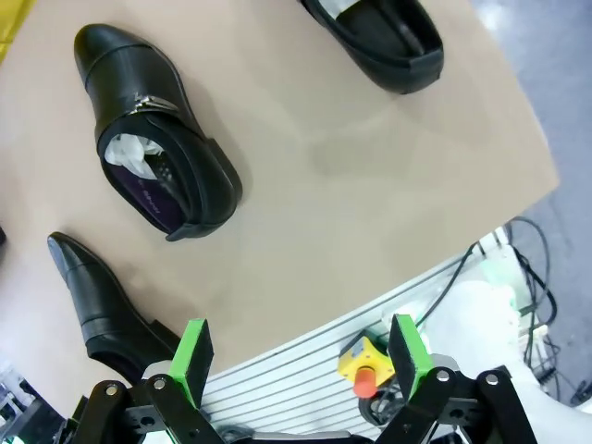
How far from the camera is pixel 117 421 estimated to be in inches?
2.83

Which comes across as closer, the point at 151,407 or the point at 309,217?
the point at 151,407

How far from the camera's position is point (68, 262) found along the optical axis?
384mm

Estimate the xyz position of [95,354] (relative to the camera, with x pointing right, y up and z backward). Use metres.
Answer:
(-0.256, -0.161, -0.356)

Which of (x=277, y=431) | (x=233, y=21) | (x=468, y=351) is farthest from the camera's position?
(x=277, y=431)

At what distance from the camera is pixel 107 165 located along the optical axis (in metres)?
0.259

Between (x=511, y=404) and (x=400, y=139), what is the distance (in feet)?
0.875

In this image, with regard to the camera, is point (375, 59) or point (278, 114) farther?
point (278, 114)

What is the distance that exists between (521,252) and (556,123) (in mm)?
552

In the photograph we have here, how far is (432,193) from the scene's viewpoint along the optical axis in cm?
31.7

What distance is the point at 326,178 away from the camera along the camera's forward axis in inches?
12.91

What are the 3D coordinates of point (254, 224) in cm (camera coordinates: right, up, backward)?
(-4.4, 0.5, -35.8)

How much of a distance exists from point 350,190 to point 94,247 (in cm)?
34.8

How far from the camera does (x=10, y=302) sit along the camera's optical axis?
517 mm

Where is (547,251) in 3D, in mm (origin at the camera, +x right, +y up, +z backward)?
(1072, -95, -1152)

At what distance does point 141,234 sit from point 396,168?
0.304 m

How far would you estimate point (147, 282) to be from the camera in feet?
1.362

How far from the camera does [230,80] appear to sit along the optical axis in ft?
0.994

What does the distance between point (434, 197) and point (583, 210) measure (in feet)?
4.352

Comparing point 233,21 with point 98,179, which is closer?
point 233,21

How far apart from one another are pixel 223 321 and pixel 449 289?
33.6 centimetres

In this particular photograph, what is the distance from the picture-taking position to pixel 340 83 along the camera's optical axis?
0.291 m

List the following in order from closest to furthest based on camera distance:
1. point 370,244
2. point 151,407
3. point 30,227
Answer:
point 151,407 → point 370,244 → point 30,227
